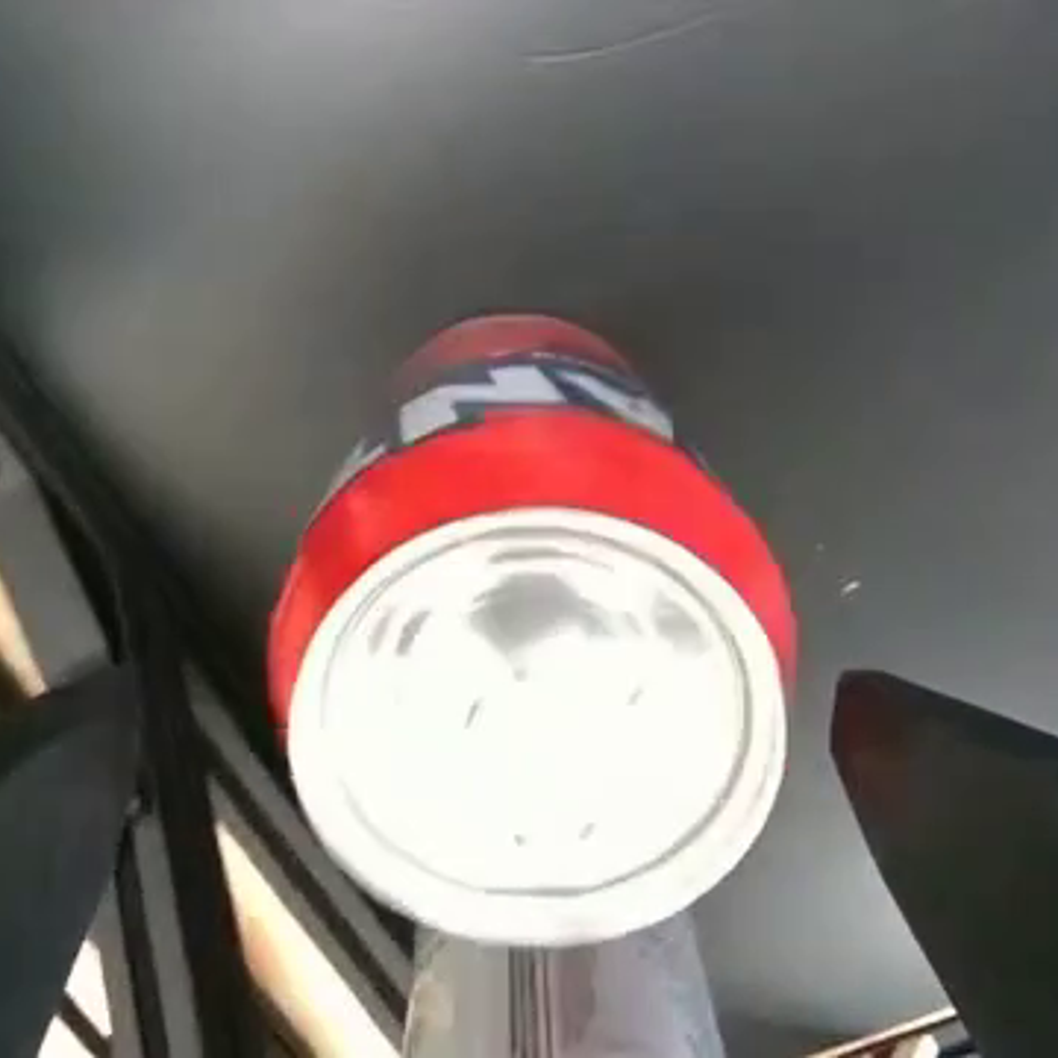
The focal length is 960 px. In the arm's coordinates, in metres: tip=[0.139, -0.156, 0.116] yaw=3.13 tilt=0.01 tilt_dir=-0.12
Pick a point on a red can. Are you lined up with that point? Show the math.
Red can: pixel (536, 700)
Going straight down, the gripper lands at: (487, 704)
Error right in the picture ≈ 0.005 m
Error up in the picture ≈ 0.002 m
Picture right, in the arm's axes = (cos(yaw), sin(yaw)) = (cos(3.13), sin(3.13)) = (-1.000, 0.012)
Picture up, in the arm's axes = (-sin(yaw), cos(yaw)) = (-0.012, -1.000)
Move = error right × picture right + error up × picture up = 0.005 × (-1.000, 0.012) + 0.002 × (-0.012, -1.000) = (-0.005, -0.002) m
Target = tip + move = (0.139, -0.156) + (-0.005, -0.002) = (0.134, -0.158) m
Distance to move = √((-0.005)² + (-0.002)²) = 0.005 m
Lined up (within 0.02 m)? 0.005 < 0.02, so yes
